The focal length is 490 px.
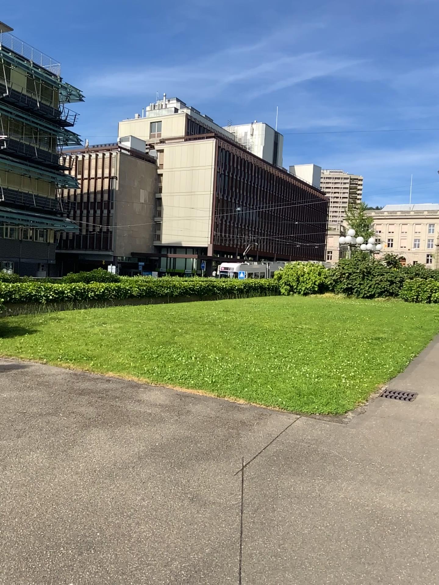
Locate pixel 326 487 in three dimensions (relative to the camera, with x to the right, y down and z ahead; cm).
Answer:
(75, 138, 336)

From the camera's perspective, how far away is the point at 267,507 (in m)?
3.05

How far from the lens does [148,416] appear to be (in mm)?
4773

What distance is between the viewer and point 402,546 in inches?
105

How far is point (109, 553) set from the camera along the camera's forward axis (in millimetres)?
2500

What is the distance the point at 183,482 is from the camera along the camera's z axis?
333cm

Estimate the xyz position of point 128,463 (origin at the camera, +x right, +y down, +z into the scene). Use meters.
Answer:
(-0.67, 1.31, 3.59)

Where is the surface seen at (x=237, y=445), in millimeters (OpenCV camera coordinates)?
(159, 1319, 4023)

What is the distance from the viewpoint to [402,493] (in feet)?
10.8

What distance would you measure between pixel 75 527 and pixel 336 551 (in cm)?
143

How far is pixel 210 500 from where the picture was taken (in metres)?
3.08

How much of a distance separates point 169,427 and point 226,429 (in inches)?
20.7

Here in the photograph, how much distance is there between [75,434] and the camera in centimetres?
413

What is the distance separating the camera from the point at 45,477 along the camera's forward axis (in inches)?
129
